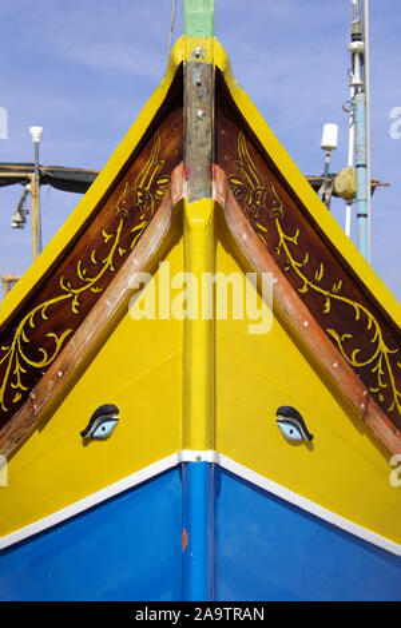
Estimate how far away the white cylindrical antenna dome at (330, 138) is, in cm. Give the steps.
Edge pixels: (331, 123), (329, 150)
Real span ≈ 29.4 cm
Span in pixels = √((331 − 329)² + (150 − 123)²) = 27 px
Focal length ≈ 690 px
Distance = focal length × real span / span in pixels = 690 × 29.4 / 27 = 751.3 cm
